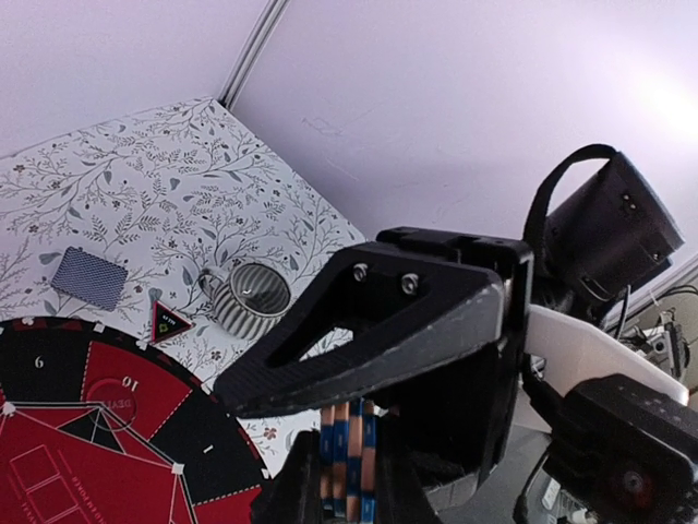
**Question:** Could you check if the spot at pixel [272, 76] is closer to the camera than 1.3 metres?
[a] No
[b] Yes
**Answer:** b

**Question:** What's the z-distance of the spot at pixel [466, 508] from the camera?
[a] 0.506 metres
[b] 0.778 metres
**Answer:** a

**Question:** Please tell me the depth of the spot at pixel [376, 383] as seen from the camera.
[a] 0.053 metres
[b] 0.088 metres
**Answer:** b

**Question:** Depth check: is the spot at pixel [205, 380] in front of the spot at pixel [316, 478] from the camera's point of view?
[a] No
[b] Yes
**Answer:** a

**Question:** distance from the spot at pixel [466, 508] to the spot at pixel [470, 411]?
[a] 0.386 metres
[b] 0.268 metres
[c] 0.803 metres
[d] 0.557 metres
**Answer:** d

**Question:** Between the spot at pixel [205, 380] and the spot at pixel [83, 328], how far is it?
[a] 0.167 metres
[b] 0.115 metres
**Answer:** a

